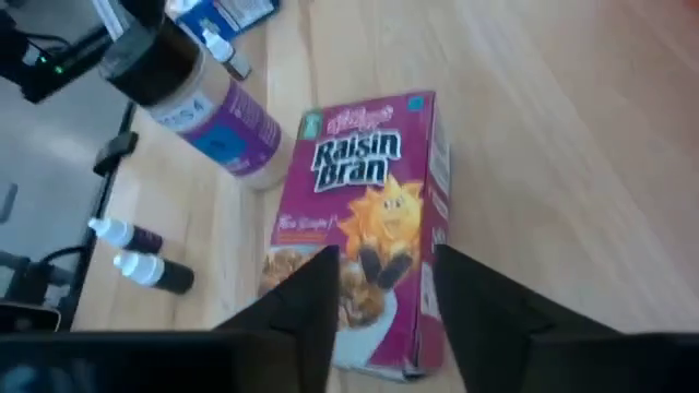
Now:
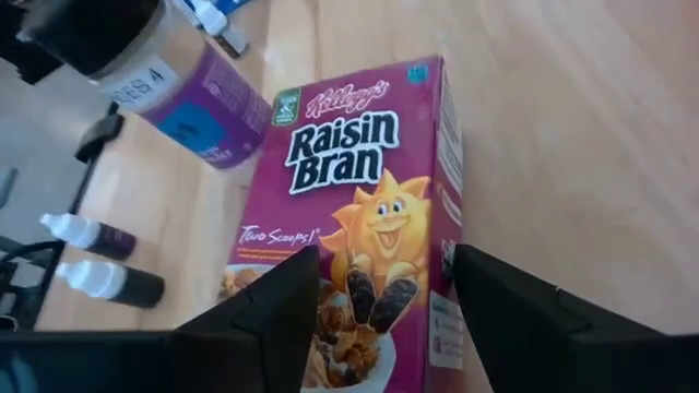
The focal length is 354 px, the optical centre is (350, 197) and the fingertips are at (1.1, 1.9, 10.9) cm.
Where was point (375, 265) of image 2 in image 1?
[381, 244]
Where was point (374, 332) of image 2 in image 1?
[380, 290]
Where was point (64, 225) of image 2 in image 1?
[108, 227]
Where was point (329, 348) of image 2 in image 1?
[348, 302]
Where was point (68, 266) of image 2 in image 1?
[121, 258]
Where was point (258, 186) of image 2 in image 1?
[289, 185]
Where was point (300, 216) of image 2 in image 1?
[323, 208]
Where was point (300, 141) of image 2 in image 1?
[322, 152]
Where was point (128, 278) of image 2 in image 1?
[165, 269]
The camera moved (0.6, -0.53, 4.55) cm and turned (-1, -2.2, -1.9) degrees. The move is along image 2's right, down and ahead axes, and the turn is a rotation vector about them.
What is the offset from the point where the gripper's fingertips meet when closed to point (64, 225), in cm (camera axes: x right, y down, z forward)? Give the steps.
Match in image 1: (108, 227)
Lens distortion: small
Without the rotation = (108, 227) rotated by (1, 2.2, 1.9) degrees = (127, 213)
Shift in x = 127 − 64 = 63 px
Pixels from centre = 127 − 350 = -223 px
Depth = (focal length × move right − pixels from centre × move ahead) ÷ shift = (354 × 0.6 − (-223) × 4.55) ÷ 63 = (212.4 − (-1014.65)) ÷ 63 = 1227.05 ÷ 63 = 19.5 cm
Right of the camera ≈ -16.0 cm
Down from the camera ≈ 1.5 cm
From the fingertips = (right, down, depth) − fingertips = (-16.0, 1.5, 19.5) − (1.1, 1.9, 10.9) = (-17.1, -0.4, 8.6) cm
Between the fingers? no
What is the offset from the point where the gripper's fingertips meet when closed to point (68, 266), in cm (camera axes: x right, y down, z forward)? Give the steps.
Match in image 1: (121, 258)
Lens distortion: small
Without the rotation = (121, 258) rotated by (1, 2.2, 1.9) degrees = (139, 243)
Shift in x = 139 − 68 = 71 px
Pixels from centre = 139 − 350 = -211 px
Depth = (focal length × move right − pixels from centre × move ahead) ÷ shift = (354 × 0.6 − (-211) × 4.55) ÷ 71 = (212.4 − (-960.05)) ÷ 71 = 1172.45 ÷ 71 = 16.5 cm
Right of the camera ≈ -13.4 cm
Down from the camera ≈ 3.3 cm
From the fingertips = (right, down, depth) − fingertips = (-13.4, 3.3, 16.5) − (1.1, 1.9, 10.9) = (-14.5, 1.4, 5.6) cm
Between the fingers? no
